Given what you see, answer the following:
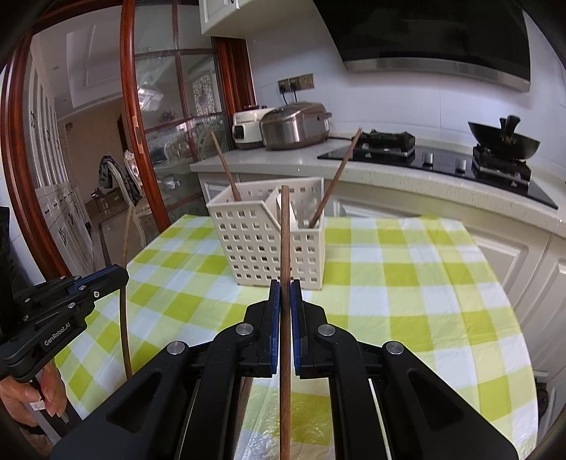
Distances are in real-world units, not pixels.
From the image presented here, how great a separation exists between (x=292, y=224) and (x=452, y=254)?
31.2 centimetres

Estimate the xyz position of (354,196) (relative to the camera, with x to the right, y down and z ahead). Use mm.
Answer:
(199, -107, 593)

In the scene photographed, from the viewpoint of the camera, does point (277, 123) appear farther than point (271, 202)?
Yes

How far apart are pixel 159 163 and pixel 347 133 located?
1.07m

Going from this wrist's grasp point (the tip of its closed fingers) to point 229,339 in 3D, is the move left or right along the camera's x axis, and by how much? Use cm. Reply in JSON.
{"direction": "left", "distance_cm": 2.1}

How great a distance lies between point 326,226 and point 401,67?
832mm

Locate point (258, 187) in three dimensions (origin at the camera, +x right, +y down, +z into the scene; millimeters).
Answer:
(-41, -72, 332)

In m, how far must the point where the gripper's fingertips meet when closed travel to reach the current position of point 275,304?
0.03

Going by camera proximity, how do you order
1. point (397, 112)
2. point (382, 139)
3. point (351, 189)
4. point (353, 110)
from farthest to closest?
point (353, 110) → point (397, 112) → point (382, 139) → point (351, 189)

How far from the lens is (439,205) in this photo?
0.43 metres

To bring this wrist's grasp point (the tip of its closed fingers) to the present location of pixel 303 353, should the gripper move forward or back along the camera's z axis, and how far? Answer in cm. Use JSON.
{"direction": "back", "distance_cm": 5.9}

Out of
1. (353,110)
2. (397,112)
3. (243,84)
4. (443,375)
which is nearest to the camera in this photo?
(443,375)

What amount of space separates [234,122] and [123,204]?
14.024 feet

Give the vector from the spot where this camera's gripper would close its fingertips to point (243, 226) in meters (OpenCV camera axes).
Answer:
(-0.055, -0.046, 0.156)

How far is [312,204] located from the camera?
32.6 centimetres

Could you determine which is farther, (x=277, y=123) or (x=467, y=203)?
(x=277, y=123)

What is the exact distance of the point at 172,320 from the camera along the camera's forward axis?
11.53 inches

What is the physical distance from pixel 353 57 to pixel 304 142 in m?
0.49

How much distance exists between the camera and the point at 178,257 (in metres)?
0.45

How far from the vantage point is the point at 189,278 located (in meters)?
0.38

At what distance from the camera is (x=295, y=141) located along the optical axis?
889 millimetres

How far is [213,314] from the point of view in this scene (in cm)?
30.2

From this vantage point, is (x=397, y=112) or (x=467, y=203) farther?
(x=397, y=112)

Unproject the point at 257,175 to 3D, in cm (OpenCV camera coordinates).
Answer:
(-10.3, -22.2, 80.6)

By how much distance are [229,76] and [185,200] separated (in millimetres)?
913

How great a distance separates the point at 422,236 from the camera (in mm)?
389

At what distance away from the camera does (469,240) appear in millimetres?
344
